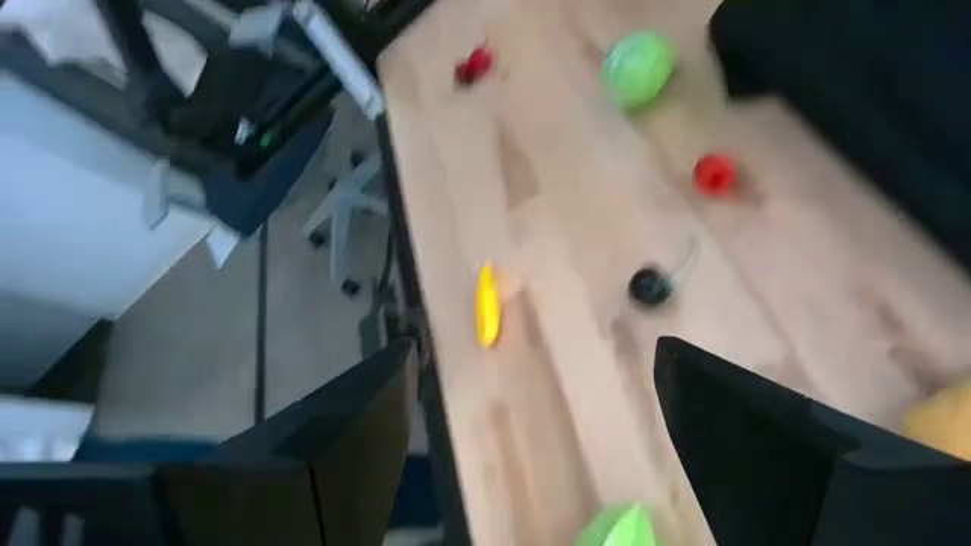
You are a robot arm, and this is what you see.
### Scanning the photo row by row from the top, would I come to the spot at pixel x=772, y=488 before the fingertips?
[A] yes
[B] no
B

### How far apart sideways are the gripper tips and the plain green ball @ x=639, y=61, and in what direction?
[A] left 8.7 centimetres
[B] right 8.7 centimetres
B

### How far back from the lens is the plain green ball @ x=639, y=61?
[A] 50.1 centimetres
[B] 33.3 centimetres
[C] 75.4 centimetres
B

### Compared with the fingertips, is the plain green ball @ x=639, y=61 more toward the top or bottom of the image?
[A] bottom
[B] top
B

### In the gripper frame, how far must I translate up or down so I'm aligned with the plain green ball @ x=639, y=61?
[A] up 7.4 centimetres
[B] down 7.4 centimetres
A

